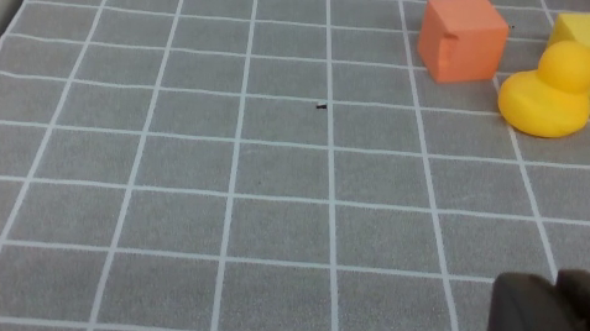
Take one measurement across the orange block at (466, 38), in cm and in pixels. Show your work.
Physical size ≈ 5.1 cm
Edges: (419, 38), (506, 38)
Size in pixels = 506 - 419 = 87 px
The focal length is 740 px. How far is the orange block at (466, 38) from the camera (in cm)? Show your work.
Distance = focal length · physical size / size in pixels = 740 · 5.1 / 87 = 43.4 cm
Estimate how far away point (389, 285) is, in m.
0.33
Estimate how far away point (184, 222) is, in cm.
35.3
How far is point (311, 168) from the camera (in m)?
0.38
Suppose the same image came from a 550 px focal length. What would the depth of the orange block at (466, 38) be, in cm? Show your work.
Distance = focal length · physical size / size in pixels = 550 · 5.1 / 87 = 32.2 cm
